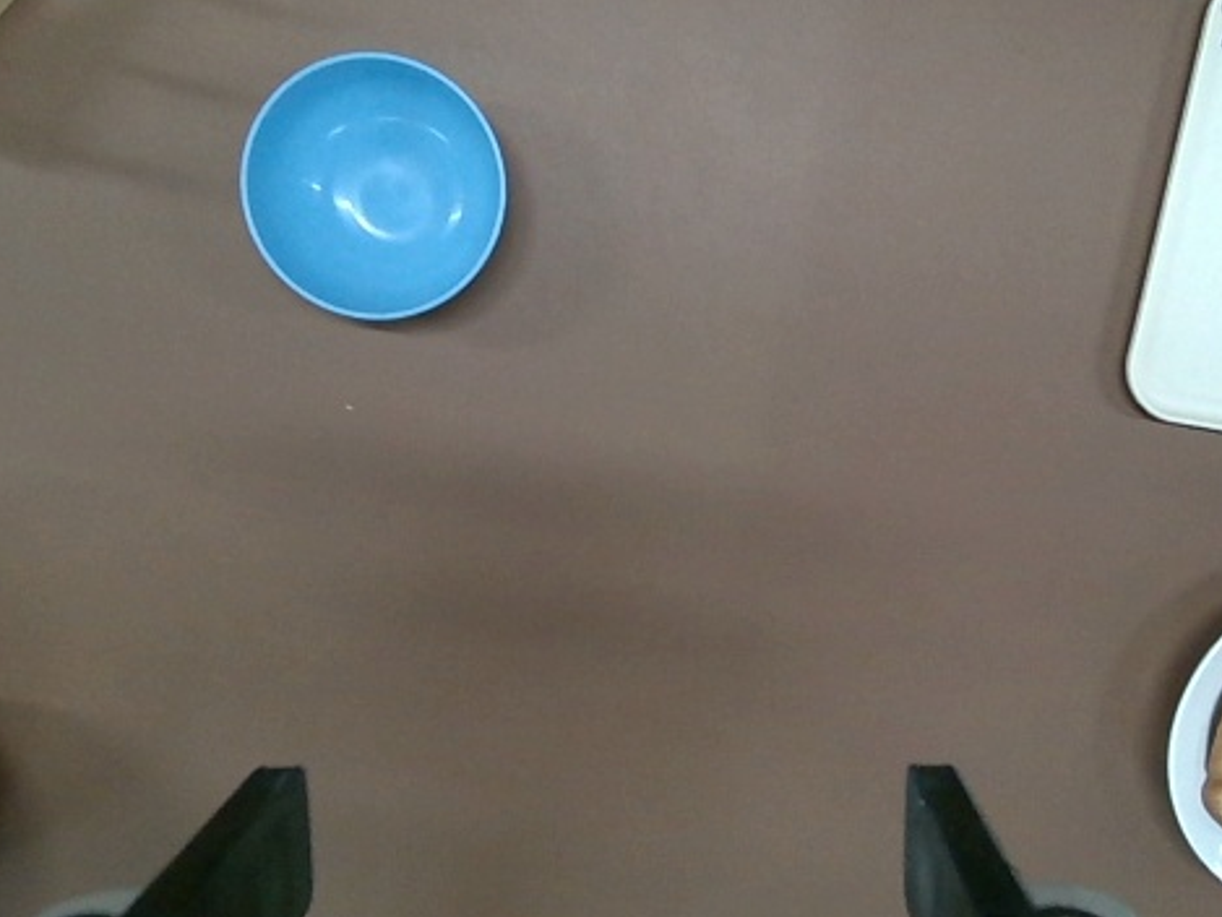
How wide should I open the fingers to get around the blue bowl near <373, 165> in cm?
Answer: 13.3 cm
